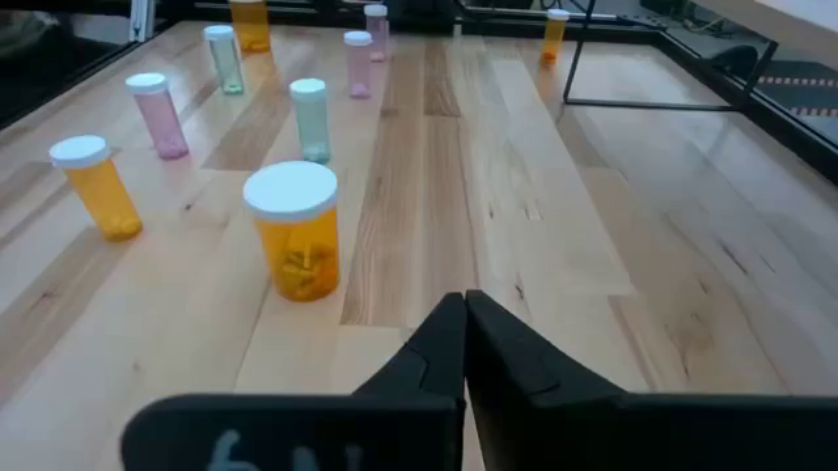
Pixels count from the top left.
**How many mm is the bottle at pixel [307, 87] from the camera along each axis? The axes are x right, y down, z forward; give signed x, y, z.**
-87, -111, 311

